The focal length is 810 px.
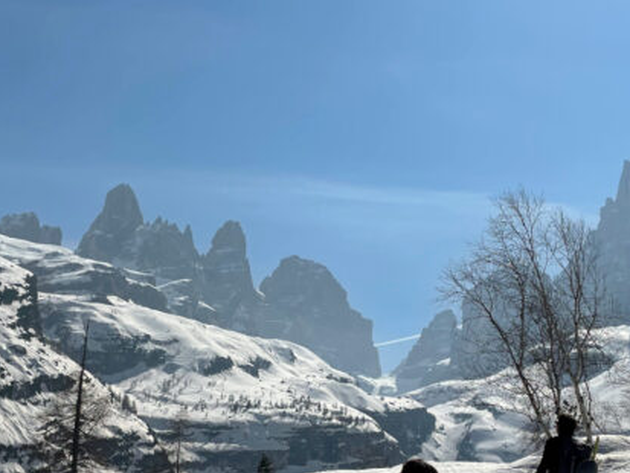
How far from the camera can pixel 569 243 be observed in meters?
28.6

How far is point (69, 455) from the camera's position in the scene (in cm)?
3651

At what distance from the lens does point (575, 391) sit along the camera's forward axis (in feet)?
85.1

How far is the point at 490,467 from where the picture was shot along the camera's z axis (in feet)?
86.0

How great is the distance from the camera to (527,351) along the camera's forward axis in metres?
29.3

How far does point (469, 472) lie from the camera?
25759mm

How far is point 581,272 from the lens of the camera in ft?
91.7
